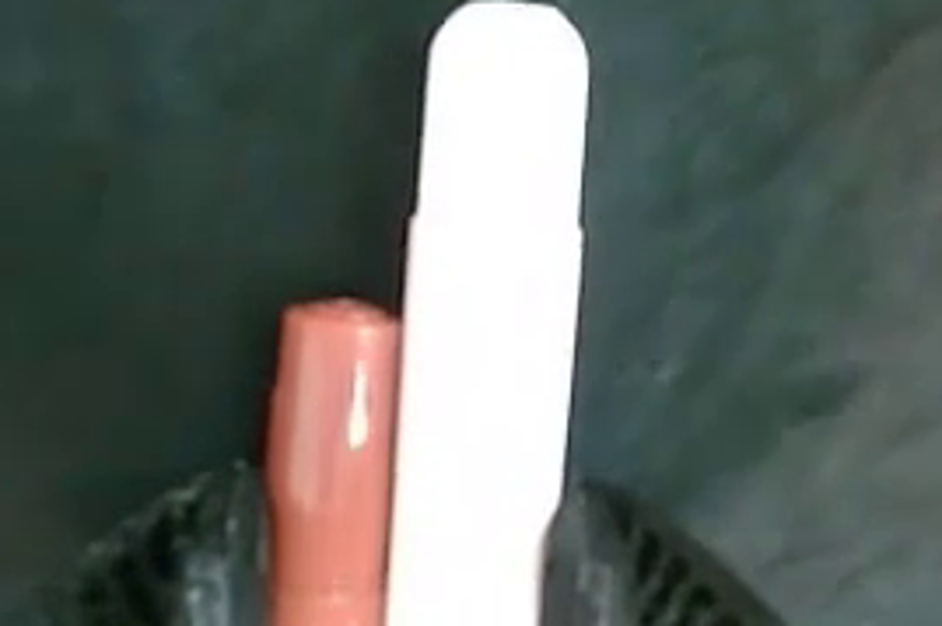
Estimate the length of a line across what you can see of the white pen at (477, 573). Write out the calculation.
Physical size ~ 1.2 cm
Edges: (390, 569), (540, 577)
Size in the image = sqrt((540 - 390)**2 + (577 - 569)**2) = 150 px
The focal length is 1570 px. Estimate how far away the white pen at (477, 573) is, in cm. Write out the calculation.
Depth = focal length * physical size / size in the image = 1570 * 1.2 / 150 = 12.6 cm
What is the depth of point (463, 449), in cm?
12.2
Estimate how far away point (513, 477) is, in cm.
12.2
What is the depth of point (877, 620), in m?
0.141
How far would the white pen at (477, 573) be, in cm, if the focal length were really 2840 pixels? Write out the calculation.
Depth = focal length * physical size / size in the image = 2840 * 1.2 / 150 = 22.7 cm
